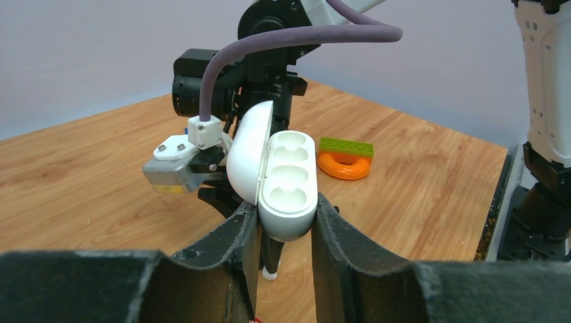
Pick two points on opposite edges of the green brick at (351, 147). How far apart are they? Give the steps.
Actual size: about 9.3 cm
Edge pixels: (320, 143), (373, 150)
Size in pixels = sqrt((373 - 320)^2 + (150 - 143)^2) = 53 px
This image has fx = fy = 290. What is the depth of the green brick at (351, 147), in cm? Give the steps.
Distance = focal length * actual size / size in pixels = 290 * 9.3 / 53 = 50.9 cm
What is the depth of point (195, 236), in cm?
36.9
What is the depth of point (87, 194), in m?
0.412
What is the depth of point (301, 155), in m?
0.129
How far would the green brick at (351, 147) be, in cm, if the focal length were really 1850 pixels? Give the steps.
Distance = focal length * actual size / size in pixels = 1850 * 9.3 / 53 = 324.6 cm
